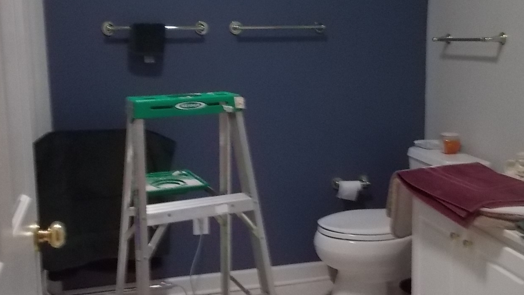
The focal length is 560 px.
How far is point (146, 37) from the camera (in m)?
2.665
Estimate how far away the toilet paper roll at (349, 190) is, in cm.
303.1
